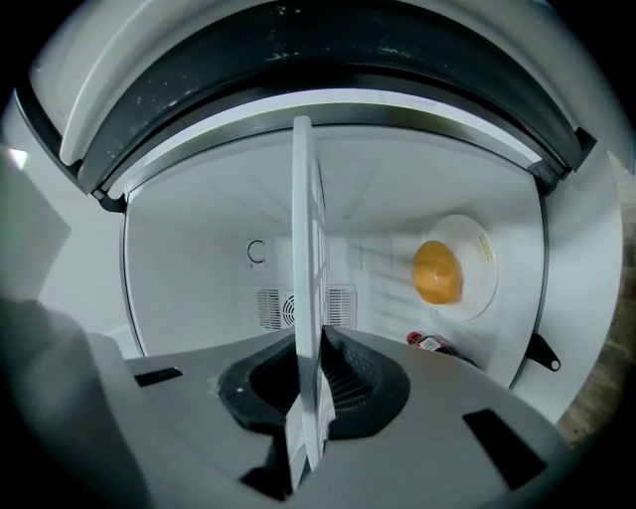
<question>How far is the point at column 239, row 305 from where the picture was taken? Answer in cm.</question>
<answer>Approx. 27.9 centimeters</answer>
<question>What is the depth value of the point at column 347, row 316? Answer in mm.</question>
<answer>Approx. 259 millimeters</answer>
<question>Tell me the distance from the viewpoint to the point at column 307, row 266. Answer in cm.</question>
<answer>Approx. 7.3 centimeters</answer>
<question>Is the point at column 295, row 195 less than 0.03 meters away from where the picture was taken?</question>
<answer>No</answer>
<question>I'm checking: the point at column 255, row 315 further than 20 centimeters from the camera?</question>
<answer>Yes</answer>
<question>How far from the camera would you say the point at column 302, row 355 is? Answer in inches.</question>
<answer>Approx. 2.8 inches</answer>
